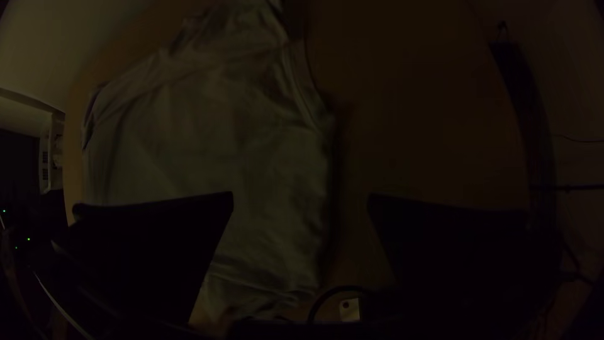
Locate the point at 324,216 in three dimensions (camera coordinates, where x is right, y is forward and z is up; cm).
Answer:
(2.6, 22.8, -8.1)

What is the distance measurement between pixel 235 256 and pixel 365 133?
0.729 ft

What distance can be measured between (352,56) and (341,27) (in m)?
0.050

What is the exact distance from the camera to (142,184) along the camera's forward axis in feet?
0.945

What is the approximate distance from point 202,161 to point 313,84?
17.5 cm

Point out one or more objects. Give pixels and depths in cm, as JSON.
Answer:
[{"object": "shirt", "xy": [214, 145], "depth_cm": 26.7}]

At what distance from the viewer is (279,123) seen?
0.252 metres

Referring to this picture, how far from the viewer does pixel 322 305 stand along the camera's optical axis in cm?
21.4

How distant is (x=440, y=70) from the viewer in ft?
0.740

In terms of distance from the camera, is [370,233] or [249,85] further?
[249,85]

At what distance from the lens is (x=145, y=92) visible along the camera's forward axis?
0.991 ft

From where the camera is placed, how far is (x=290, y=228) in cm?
23.4

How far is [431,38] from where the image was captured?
23.3 centimetres

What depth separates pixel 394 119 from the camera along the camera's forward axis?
0.231 m

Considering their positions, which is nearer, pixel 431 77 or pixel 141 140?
pixel 431 77

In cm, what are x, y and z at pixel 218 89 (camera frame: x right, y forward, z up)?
(-11.3, 27.5, 7.4)

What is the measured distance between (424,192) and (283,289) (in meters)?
0.204
